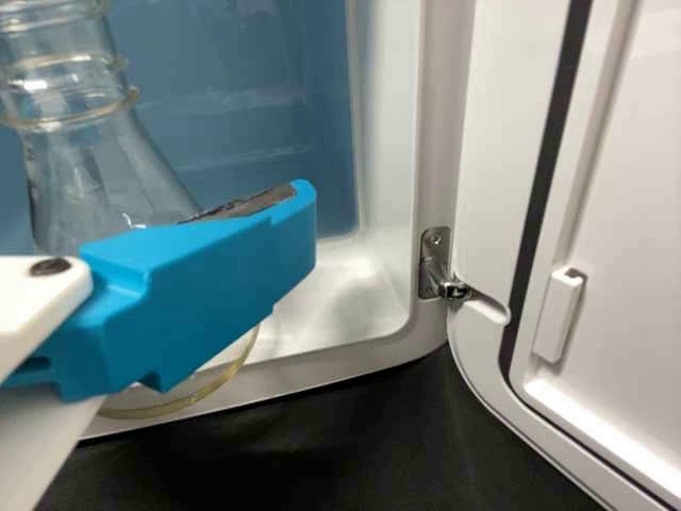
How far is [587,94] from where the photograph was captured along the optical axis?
11.3cm

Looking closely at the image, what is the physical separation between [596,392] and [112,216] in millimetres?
164

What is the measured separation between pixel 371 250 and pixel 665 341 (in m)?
0.136

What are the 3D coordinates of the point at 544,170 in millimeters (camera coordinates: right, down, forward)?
(58, -24, 129)

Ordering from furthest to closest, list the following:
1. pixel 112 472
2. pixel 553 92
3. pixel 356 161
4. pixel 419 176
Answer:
1. pixel 356 161
2. pixel 112 472
3. pixel 419 176
4. pixel 553 92

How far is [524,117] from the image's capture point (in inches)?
5.05

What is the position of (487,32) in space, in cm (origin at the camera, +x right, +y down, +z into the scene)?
(4.2, -6.2, 12.9)

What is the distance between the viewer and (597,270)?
0.439 feet

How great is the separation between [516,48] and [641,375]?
0.098 m

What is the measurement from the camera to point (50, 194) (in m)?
0.141

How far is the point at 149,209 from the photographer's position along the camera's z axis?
15.4cm

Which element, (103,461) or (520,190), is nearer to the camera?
(520,190)

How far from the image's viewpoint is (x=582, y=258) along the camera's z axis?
0.446 ft

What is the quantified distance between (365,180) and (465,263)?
0.079m

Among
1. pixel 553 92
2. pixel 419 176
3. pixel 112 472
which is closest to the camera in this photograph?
pixel 553 92

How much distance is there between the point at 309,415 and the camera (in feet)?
0.672

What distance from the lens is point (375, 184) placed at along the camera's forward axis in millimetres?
217

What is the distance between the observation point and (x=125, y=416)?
173mm

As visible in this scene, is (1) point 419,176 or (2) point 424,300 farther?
(2) point 424,300

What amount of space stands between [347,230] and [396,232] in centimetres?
6.9

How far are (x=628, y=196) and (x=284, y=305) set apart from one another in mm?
152

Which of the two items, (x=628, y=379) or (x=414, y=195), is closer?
(x=628, y=379)

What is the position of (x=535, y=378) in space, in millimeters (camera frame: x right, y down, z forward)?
(71, 44, 167)
